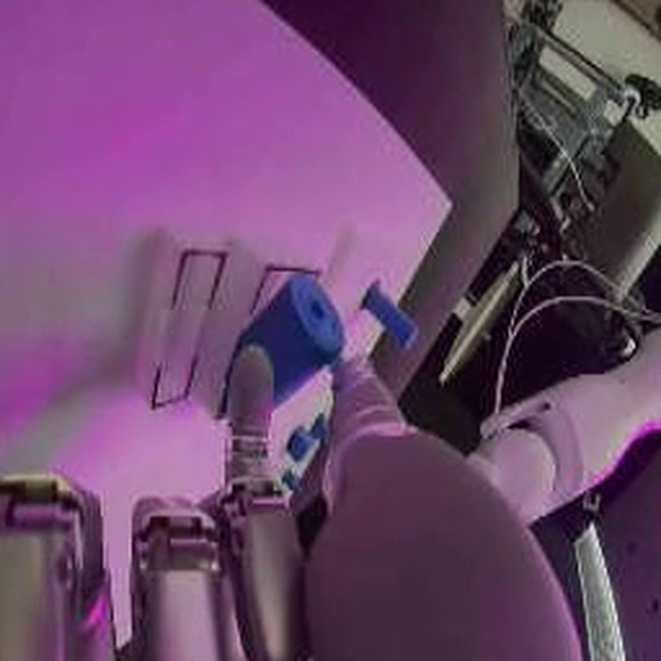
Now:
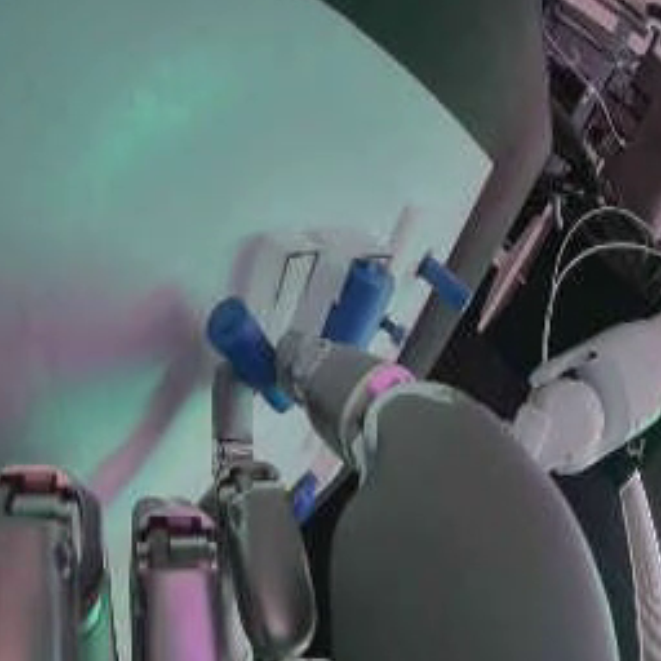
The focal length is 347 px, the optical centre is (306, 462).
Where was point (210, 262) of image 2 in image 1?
[101, 253]
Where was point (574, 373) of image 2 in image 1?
[526, 424]
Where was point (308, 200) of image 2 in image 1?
[222, 199]
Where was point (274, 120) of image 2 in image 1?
[178, 104]
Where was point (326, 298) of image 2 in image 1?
[240, 309]
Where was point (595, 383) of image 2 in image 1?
[547, 434]
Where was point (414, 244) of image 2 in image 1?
[357, 272]
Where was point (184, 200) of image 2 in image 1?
[69, 180]
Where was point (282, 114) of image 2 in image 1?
[188, 100]
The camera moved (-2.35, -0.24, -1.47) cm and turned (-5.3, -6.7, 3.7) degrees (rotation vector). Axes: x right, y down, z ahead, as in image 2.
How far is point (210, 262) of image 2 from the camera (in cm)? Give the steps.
Same point in image 1: (101, 253)
Lens distortion: too large to triangulate
Depth ≈ 10.3 cm
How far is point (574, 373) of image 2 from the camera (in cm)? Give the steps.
Same point in image 1: (526, 424)
Lens distortion: too large to triangulate
Depth ≈ 33.9 cm
